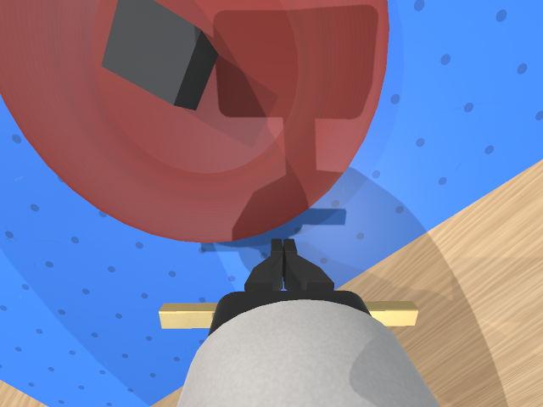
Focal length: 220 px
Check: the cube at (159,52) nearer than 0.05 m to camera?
No.

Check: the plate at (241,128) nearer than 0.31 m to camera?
Yes.

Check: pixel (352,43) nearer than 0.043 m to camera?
No.

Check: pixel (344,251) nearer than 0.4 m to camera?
Yes.

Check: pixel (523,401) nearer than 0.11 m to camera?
No.

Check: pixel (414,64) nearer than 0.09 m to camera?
No.

